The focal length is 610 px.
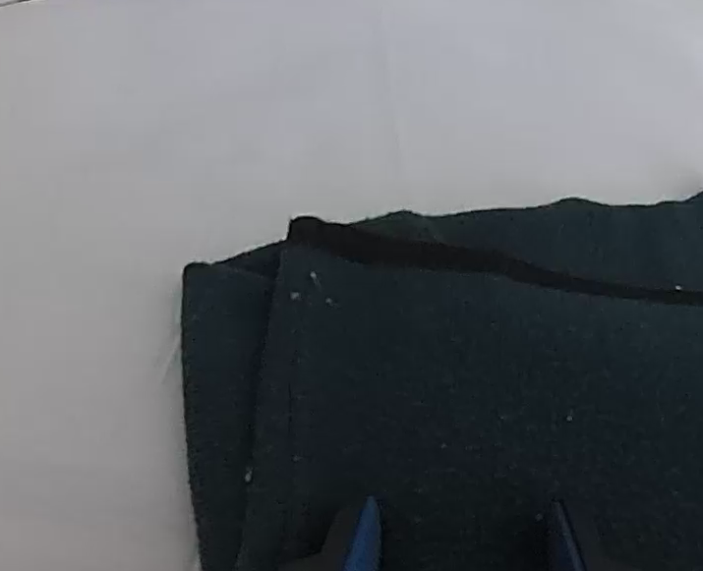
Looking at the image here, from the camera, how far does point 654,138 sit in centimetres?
29.9

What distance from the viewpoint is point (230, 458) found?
0.133 m

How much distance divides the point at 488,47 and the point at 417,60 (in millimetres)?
61

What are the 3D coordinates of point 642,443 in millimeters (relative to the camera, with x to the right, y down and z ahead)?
(67, 36, 125)

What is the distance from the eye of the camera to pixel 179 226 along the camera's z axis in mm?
212

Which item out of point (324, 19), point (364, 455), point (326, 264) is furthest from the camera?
point (324, 19)

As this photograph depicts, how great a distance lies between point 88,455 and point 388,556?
0.276 feet

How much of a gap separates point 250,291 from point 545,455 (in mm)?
90

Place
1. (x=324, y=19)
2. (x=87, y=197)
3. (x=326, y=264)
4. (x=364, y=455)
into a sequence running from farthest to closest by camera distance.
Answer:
(x=324, y=19)
(x=87, y=197)
(x=326, y=264)
(x=364, y=455)

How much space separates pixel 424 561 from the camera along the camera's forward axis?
109 millimetres

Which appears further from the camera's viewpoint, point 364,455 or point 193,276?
point 193,276

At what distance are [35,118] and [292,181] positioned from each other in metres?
0.155

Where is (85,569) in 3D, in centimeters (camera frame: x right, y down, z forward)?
(-6.6, 6.3, 12.1)

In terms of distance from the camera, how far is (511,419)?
0.131 m

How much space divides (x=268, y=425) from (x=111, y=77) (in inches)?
10.13

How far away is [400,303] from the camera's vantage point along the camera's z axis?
158 millimetres

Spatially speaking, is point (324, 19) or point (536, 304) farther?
point (324, 19)

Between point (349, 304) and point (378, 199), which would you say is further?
point (378, 199)

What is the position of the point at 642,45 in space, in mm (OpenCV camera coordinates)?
(225, -202, 420)

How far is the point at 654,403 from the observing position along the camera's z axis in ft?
0.437

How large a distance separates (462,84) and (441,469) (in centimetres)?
24.8

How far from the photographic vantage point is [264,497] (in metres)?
0.121

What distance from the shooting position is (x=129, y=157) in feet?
0.802
